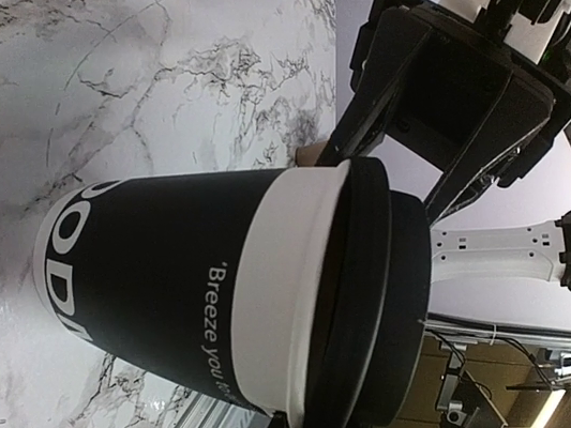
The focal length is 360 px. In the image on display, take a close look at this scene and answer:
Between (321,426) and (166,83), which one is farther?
(166,83)

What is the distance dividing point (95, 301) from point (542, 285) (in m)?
0.797

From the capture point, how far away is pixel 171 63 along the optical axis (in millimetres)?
180

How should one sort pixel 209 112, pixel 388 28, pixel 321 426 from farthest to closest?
1. pixel 209 112
2. pixel 388 28
3. pixel 321 426

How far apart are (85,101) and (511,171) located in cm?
19.6

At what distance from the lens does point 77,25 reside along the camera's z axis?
0.117m

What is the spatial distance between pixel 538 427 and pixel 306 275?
11.143 ft

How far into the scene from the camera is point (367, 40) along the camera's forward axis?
15.0 centimetres

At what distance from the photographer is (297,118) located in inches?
15.33

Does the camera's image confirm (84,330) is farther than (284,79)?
No

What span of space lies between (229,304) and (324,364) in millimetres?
23

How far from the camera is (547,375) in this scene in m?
0.631

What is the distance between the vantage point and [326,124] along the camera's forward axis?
1.679ft

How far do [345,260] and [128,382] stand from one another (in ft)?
0.506

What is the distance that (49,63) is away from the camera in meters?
0.109

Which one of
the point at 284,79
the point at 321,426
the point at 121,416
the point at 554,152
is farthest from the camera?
the point at 554,152

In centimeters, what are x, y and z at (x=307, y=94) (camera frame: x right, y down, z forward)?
(2.6, -14.3, 41.7)

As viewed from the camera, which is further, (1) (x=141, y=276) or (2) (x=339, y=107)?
(2) (x=339, y=107)

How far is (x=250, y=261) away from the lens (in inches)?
2.94

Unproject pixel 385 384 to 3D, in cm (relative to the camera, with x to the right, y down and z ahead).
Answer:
(2.2, 3.8, 7.2)

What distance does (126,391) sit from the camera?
0.534 ft

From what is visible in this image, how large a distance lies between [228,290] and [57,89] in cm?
10.7

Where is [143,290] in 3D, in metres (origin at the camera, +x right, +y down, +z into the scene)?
(-0.035, 0.018, 0.083)
